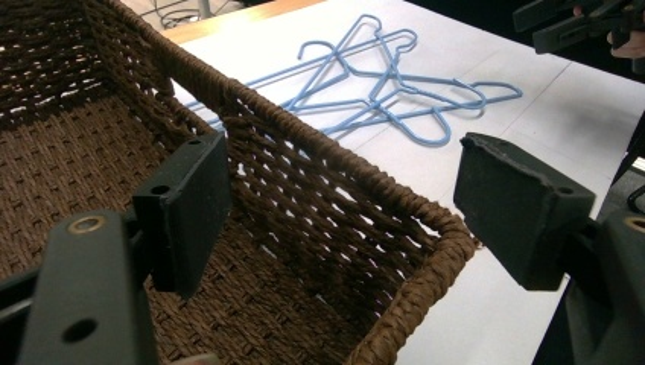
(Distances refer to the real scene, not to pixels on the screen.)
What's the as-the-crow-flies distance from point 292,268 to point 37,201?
Roughly 20.2 cm
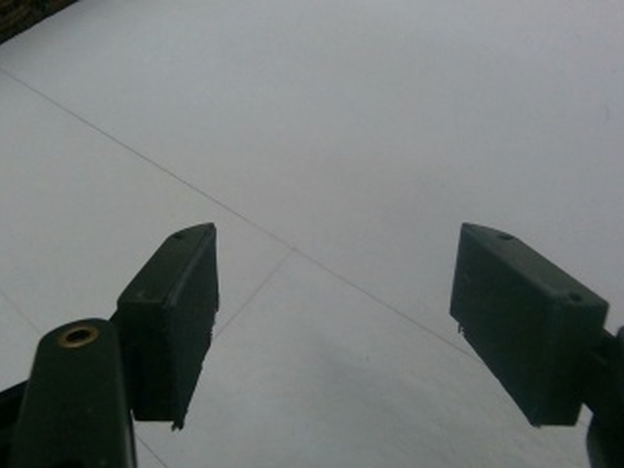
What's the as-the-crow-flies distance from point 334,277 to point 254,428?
Roughly 6.4 cm
